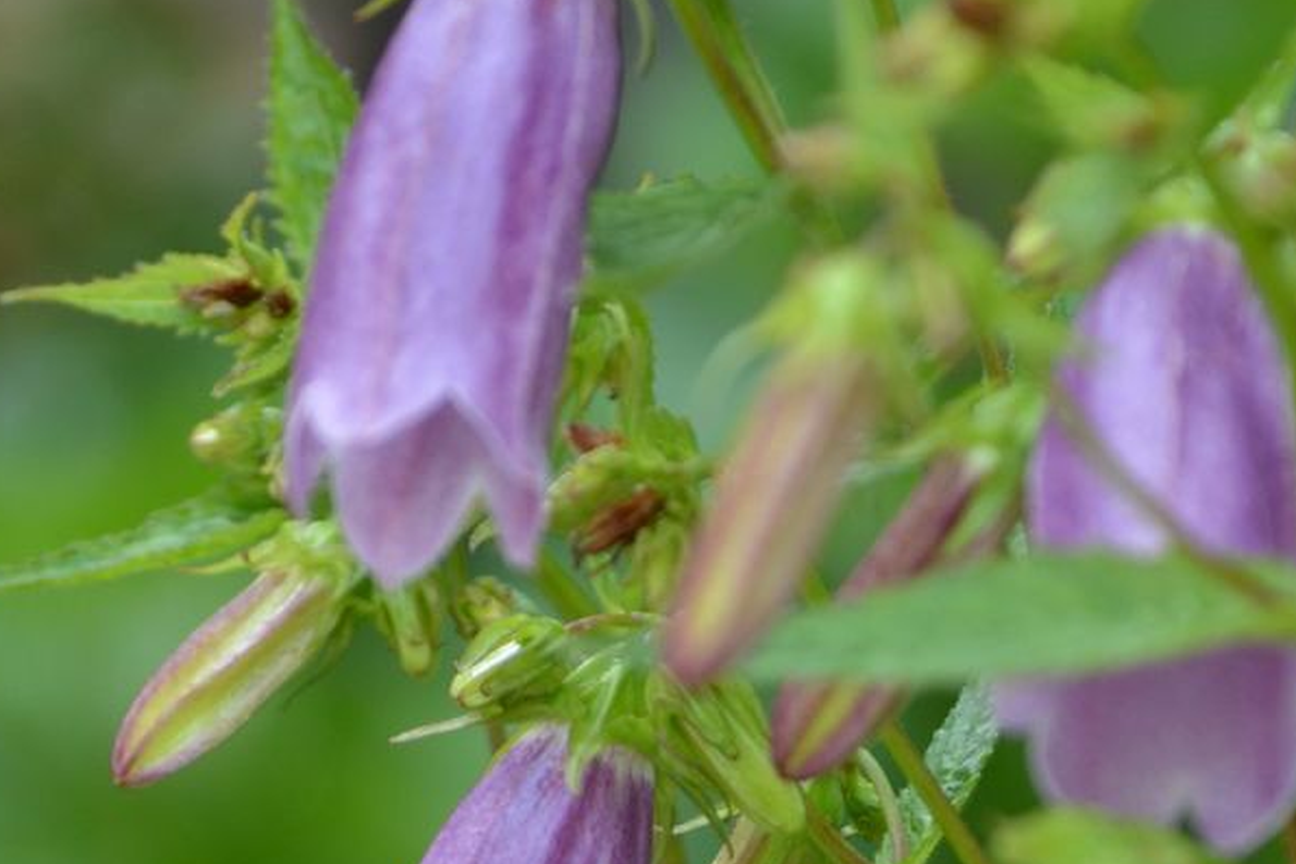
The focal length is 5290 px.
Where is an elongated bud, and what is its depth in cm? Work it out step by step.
Pixel: (780, 475)
Endpoints: (691, 684), (867, 262)
Size in pixels = sqrt((867 - 691)^2 + (684 - 262)^2) = 457 px
Physical size ≈ 2.7 cm
Depth = focal length * physical size / size in pixels = 5290 * 2.7 / 457 = 31.3 cm
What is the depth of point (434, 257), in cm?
34.8
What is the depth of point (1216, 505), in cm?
32.6
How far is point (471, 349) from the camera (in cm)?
34.6
